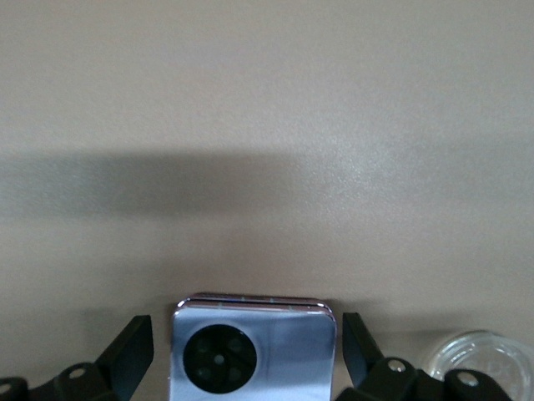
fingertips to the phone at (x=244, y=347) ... 19 millimeters.
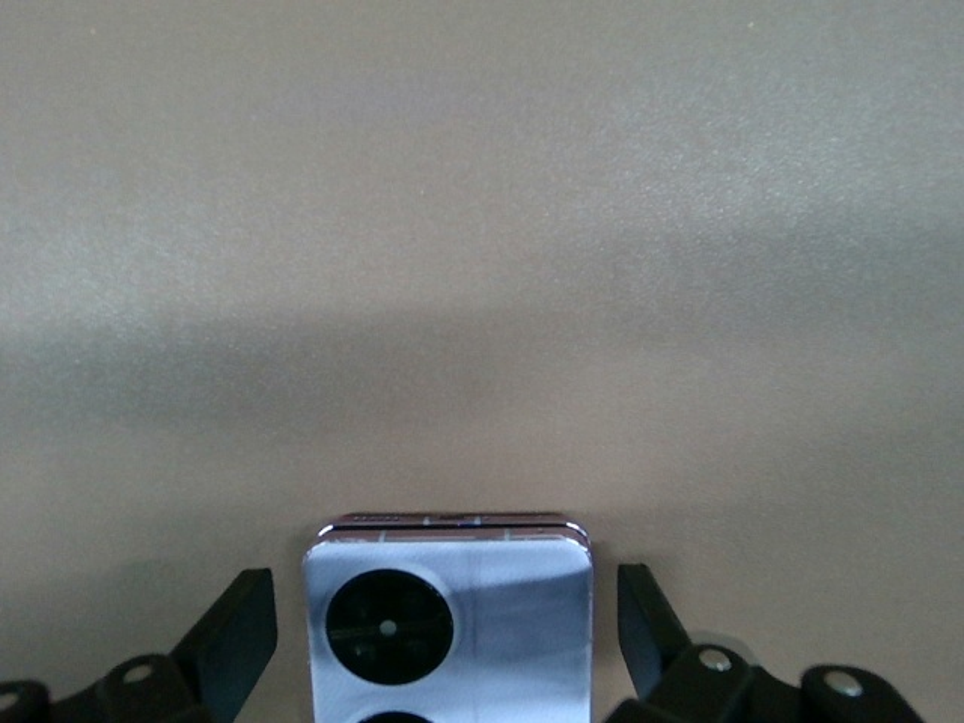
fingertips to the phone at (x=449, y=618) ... 22 millimeters.
